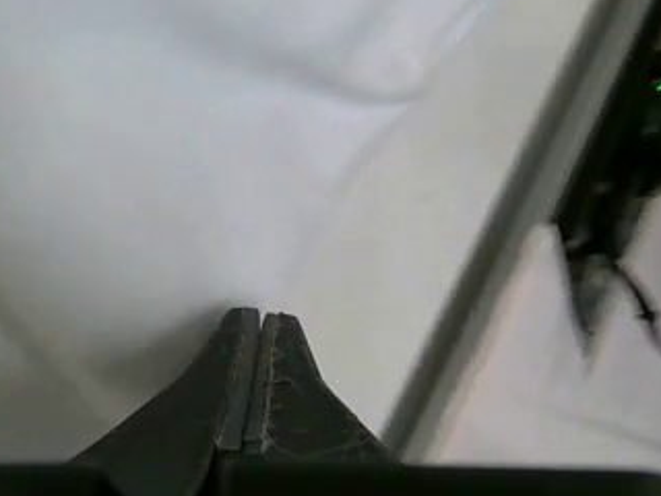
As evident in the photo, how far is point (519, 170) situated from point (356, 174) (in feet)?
0.361

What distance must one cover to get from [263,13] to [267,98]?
0.017 meters

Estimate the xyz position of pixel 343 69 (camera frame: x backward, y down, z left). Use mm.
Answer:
(-192, -42, -3)

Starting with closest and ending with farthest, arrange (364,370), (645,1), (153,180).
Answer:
1. (153,180)
2. (364,370)
3. (645,1)

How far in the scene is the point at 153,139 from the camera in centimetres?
14.7

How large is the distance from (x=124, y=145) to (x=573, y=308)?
0.885 ft

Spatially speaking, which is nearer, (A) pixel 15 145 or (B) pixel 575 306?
(A) pixel 15 145

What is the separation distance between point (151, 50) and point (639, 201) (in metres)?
0.318

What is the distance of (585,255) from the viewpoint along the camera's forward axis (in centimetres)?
36.0

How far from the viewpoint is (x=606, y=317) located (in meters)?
0.419

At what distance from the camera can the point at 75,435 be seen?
0.480 feet

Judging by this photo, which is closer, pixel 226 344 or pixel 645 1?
pixel 226 344

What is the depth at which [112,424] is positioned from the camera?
0.153 meters

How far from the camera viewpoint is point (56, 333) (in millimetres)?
138

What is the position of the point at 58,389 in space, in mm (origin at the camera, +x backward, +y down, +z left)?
(-141, 25, 48)

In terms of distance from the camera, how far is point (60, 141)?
0.426ft

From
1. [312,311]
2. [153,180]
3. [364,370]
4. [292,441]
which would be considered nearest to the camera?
[292,441]

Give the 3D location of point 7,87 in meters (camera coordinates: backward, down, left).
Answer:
(-0.120, -0.024, 0.049)

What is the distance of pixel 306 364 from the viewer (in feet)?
0.376

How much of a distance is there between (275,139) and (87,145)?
5.1cm

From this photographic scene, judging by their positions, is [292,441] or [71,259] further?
[71,259]

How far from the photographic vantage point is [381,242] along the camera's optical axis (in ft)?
0.734

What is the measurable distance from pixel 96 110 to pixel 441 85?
0.123m
